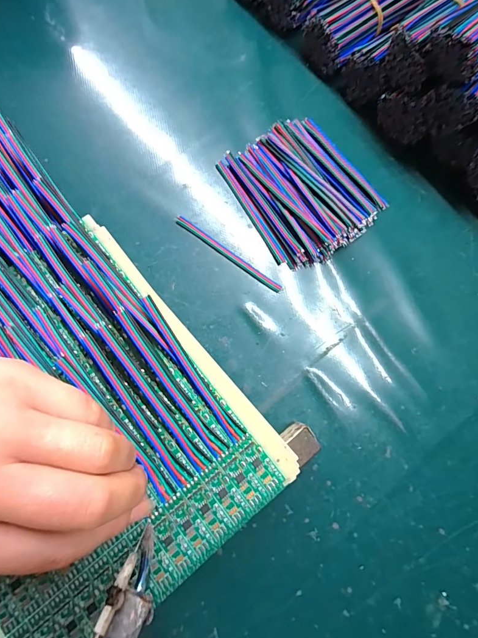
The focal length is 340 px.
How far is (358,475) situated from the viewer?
0.783 ft

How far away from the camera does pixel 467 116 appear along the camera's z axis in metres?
0.239

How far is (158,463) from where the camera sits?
18.3 centimetres

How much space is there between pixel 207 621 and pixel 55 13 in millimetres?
480

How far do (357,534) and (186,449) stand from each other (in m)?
0.138

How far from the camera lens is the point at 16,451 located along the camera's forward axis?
0.385 ft

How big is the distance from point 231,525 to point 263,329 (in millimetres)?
126

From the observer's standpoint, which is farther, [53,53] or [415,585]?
[53,53]

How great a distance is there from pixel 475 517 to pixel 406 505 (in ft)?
0.156

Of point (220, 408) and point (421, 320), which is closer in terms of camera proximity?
point (220, 408)

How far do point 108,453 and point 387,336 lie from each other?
0.687 ft

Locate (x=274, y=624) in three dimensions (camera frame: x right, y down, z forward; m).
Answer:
(0.022, 0.194, 0.219)

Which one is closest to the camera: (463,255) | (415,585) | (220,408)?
(220,408)

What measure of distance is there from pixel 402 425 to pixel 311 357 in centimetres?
7.8

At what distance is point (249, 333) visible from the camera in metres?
0.252

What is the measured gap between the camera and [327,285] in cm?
26.3

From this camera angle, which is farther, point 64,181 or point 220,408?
point 64,181

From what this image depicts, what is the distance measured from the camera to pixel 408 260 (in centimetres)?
27.2

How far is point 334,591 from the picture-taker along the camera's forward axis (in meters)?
0.225

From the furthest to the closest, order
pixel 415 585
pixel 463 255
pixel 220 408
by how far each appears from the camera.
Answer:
pixel 463 255, pixel 415 585, pixel 220 408

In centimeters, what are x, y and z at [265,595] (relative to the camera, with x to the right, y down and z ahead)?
(1.7, 17.8, 22.1)

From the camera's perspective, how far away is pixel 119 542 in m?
0.173

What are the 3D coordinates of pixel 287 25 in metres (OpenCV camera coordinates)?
(0.041, -0.250, 0.295)
